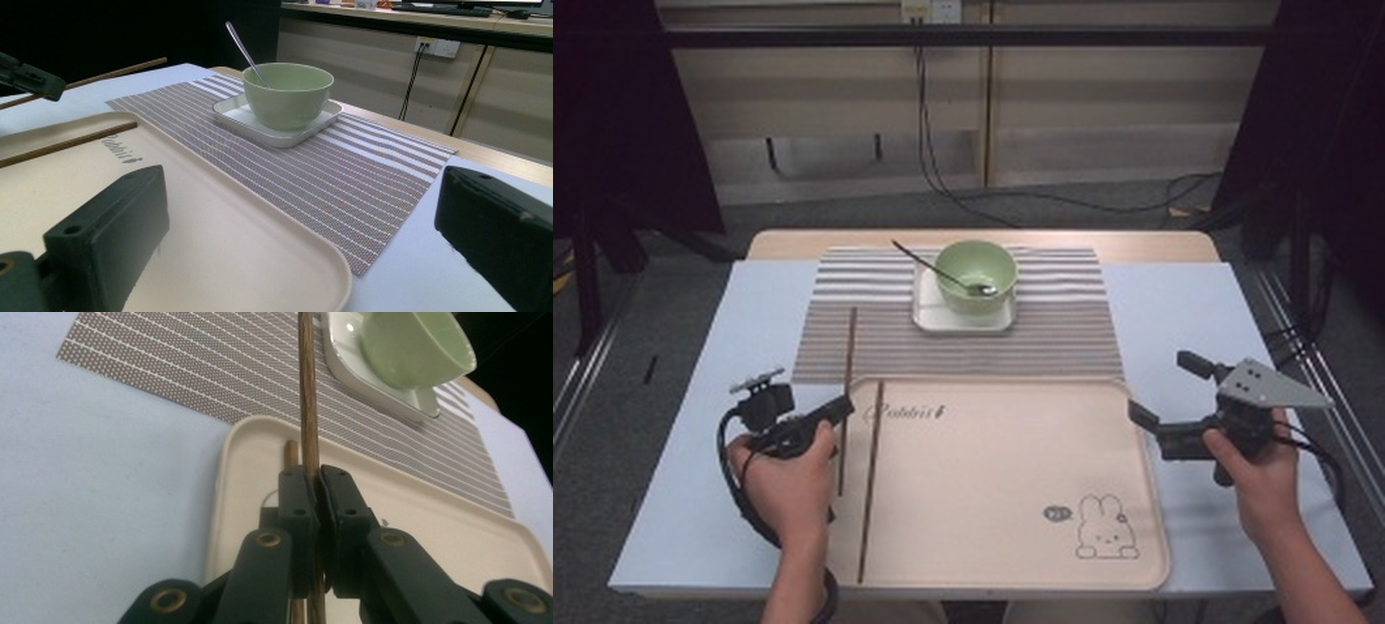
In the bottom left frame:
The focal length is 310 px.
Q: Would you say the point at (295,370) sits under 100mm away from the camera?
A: no
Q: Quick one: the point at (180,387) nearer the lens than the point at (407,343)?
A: yes
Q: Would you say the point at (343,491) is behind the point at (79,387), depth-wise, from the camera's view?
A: no
